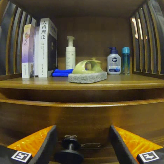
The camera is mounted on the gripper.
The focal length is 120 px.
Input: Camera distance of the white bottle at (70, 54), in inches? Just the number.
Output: 19.5
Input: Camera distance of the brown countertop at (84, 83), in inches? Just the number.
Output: 10.7
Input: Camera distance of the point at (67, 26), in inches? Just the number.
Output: 22.6
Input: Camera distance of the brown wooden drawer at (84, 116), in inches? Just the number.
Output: 5.7
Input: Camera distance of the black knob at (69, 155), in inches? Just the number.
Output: 4.2
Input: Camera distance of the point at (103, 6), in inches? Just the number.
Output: 16.9
